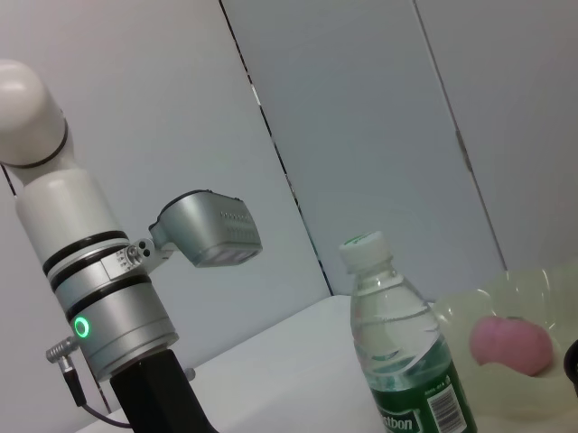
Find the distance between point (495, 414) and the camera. About 0.433 m
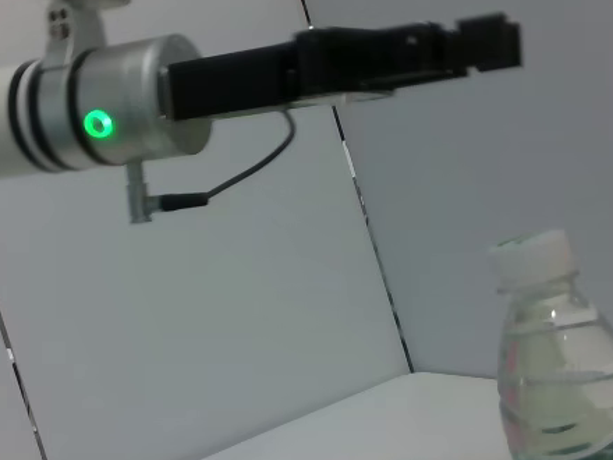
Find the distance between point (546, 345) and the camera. About 0.348 m
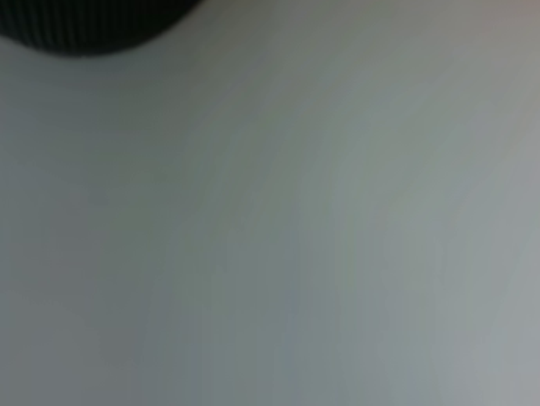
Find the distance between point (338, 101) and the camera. About 0.201 m
